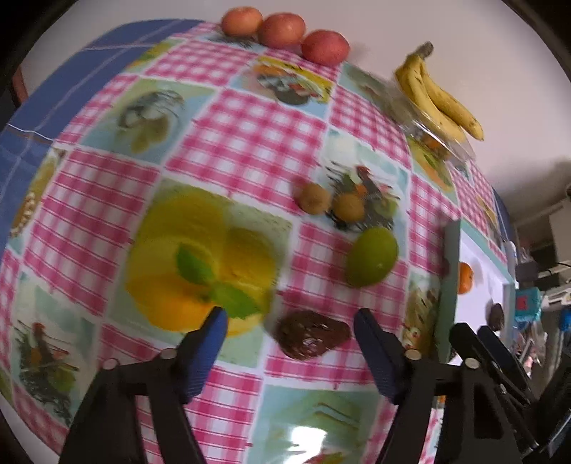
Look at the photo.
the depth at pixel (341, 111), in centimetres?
22.7

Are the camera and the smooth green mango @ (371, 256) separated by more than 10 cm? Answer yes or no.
Yes

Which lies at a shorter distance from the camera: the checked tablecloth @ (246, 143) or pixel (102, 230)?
pixel (102, 230)

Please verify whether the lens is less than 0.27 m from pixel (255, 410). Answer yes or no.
Yes

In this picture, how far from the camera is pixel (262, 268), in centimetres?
15.7

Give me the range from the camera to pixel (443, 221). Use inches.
9.6

